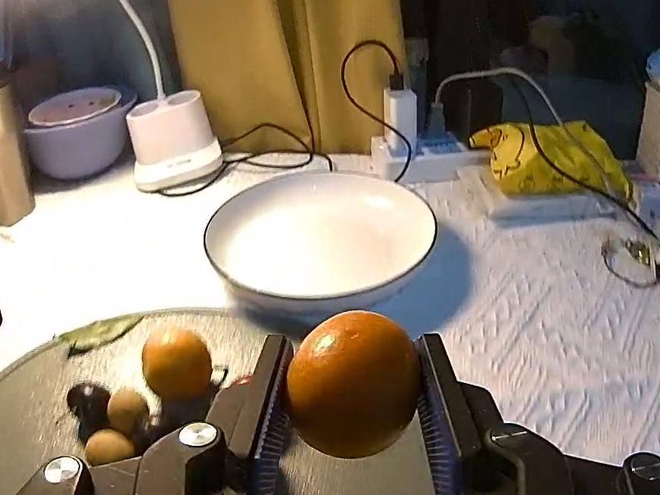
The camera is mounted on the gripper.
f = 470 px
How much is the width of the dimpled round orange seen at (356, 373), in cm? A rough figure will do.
3 centimetres
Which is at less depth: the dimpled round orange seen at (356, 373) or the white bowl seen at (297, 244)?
the dimpled round orange
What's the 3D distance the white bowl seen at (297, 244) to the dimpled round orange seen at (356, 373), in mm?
283 millimetres
